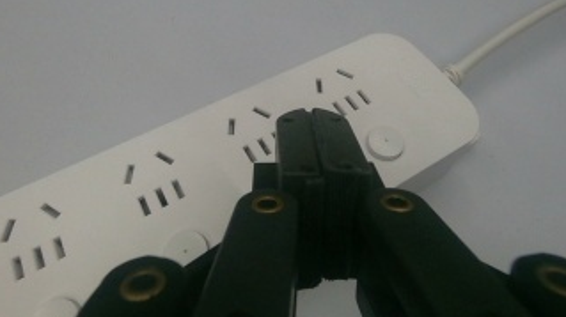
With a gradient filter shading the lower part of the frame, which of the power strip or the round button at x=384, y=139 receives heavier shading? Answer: the power strip
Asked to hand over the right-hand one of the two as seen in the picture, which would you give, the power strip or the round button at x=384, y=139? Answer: the round button
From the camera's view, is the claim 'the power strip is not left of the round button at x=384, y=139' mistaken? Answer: yes
